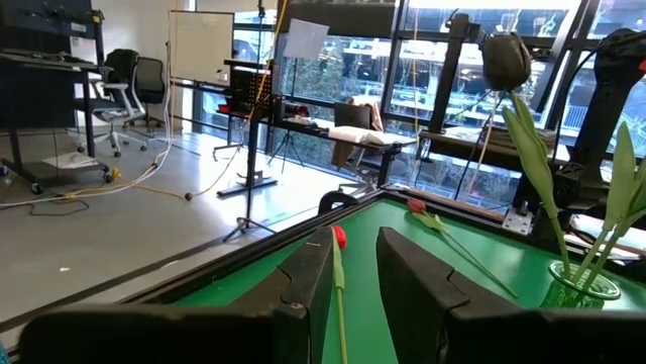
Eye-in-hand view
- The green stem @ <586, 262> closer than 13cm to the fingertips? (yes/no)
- no
